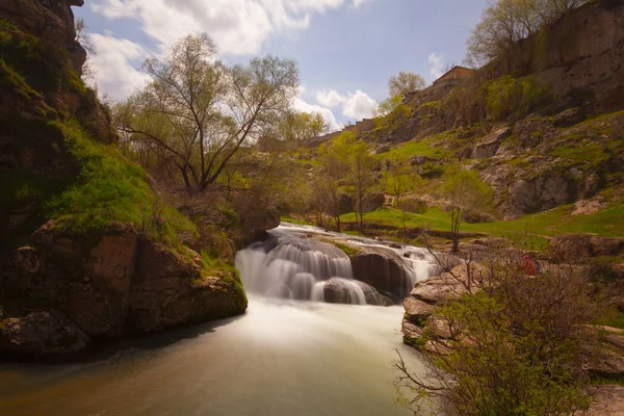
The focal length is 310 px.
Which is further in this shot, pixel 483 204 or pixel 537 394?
pixel 483 204

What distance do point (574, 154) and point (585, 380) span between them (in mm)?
36561

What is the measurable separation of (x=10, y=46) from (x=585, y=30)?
196 feet

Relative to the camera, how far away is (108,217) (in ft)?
29.1

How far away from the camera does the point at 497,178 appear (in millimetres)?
37438

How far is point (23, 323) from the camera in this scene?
23.7 ft

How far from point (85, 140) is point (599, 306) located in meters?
15.2

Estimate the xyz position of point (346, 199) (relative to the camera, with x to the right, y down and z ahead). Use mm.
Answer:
(4878, -1238, 43094)

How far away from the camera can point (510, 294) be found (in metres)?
5.59

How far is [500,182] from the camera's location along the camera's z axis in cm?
3672

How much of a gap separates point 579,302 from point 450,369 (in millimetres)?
3656

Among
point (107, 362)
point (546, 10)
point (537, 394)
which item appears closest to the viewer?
point (537, 394)

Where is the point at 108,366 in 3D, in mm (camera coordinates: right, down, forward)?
(-4854, 3787, 7348)

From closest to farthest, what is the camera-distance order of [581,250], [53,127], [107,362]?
[107,362]
[53,127]
[581,250]

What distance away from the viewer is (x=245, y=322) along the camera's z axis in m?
11.0

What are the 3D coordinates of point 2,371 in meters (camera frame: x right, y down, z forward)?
(-6.59, 3.49, 6.55)

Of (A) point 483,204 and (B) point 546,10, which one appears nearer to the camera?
(A) point 483,204

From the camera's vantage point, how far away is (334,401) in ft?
22.6

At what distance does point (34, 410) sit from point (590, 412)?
9.18 metres

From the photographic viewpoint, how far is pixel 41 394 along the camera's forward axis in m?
6.00

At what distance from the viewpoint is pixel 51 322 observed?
24.7ft

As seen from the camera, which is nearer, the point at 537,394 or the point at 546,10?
the point at 537,394

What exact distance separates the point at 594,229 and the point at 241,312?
86.6 ft
